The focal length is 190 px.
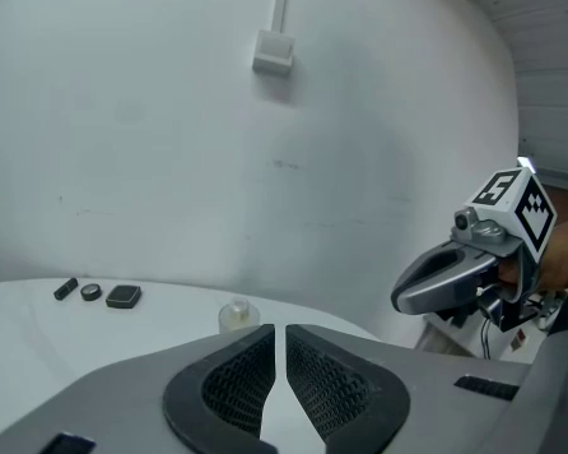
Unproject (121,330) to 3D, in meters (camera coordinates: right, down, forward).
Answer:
(-0.309, 0.198, 0.271)

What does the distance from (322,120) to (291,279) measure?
1.485ft

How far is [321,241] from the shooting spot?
0.56 meters

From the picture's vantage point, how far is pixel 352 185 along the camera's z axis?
0.54 metres

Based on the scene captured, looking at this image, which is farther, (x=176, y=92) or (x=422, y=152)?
(x=422, y=152)

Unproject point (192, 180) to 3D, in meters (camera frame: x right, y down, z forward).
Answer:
(-0.211, -0.109, 0.415)

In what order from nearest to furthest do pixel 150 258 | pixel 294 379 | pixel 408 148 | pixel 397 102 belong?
pixel 294 379
pixel 150 258
pixel 397 102
pixel 408 148

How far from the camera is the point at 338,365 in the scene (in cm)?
6.6

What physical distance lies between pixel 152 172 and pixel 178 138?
0.10m

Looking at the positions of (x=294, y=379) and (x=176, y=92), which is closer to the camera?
(x=294, y=379)

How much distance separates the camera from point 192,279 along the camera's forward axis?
473 millimetres

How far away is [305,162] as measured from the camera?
48.0 centimetres

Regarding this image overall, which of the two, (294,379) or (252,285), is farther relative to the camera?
(252,285)

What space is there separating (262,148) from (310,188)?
158mm

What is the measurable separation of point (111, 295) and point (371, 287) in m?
0.80

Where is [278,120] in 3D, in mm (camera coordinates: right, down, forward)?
(-13, -258, 433)

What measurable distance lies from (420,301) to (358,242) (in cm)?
45.8

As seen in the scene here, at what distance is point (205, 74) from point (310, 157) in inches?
12.71

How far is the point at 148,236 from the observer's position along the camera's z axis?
1.355ft

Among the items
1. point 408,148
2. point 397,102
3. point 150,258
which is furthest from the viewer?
point 408,148

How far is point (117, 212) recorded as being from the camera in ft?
1.23

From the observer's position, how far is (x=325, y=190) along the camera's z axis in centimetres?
51.7

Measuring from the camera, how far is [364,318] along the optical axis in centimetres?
71.8
